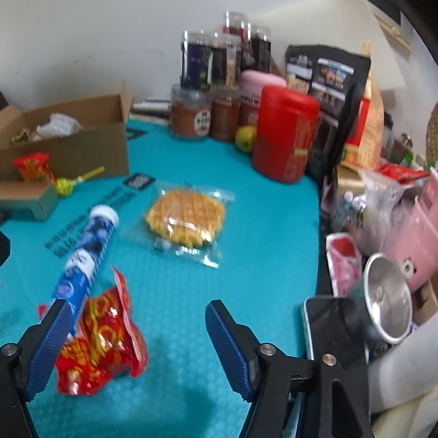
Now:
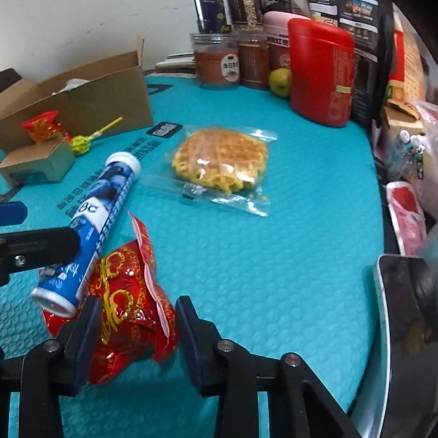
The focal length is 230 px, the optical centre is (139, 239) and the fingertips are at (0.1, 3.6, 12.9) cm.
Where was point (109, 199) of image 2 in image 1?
[95, 251]
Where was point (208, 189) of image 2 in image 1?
[174, 244]
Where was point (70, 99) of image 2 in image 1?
[61, 146]
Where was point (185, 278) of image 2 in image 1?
[156, 312]
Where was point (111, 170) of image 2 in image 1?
[96, 224]
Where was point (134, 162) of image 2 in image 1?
[114, 216]
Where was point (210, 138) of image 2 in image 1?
[179, 199]
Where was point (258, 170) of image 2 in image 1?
[215, 230]
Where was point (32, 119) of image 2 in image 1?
[23, 157]
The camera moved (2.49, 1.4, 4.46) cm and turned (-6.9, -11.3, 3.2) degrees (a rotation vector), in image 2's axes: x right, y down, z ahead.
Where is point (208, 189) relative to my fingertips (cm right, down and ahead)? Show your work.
Match in image 1: (174, 244)
Lens distortion: too large to triangulate
Depth ≈ 17.0 cm
Right of the camera ≈ 5.4 cm
Down from the camera ≈ -3.9 cm
Offset = (right, down, depth) - fingertips = (5.4, -3.9, 17.0) - (0.1, 3.6, 12.9) = (5.3, -7.5, 4.1) cm
Would closing now pinch that exact spot? no
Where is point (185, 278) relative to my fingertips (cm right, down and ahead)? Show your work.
Match in image 1: (156, 312)
Lens distortion: small
Without the rotation = (156, 312) rotated by (6.9, 11.3, -3.2) degrees = (205, 282)
Shift in x = 205 - 185 = 20 px
Pixels from centre = 205 - 139 = 66 px
Depth = (focal length · move right - pixels from centre · move ahead) / shift = (230 · 2.49 - 66 · 4.46) / 20 = (572.7 - 294.36) / 20 = 278.34 / 20 = 13.9 cm
Right of the camera = (x - centre x) · depth / focal length = (185 - 139) · 13.9 / 230 = 2.8 cm
Down from the camera = (y - centre y) · depth / focal length = (278 - 239) · 13.9 / 230 = 2.4 cm
Offset = (right, down, depth) - fingertips = (2.8, 2.4, 13.9) - (0.1, 3.6, 12.9) = (2.7, -1.2, 1.0) cm
Would closing now pinch that exact spot? maybe
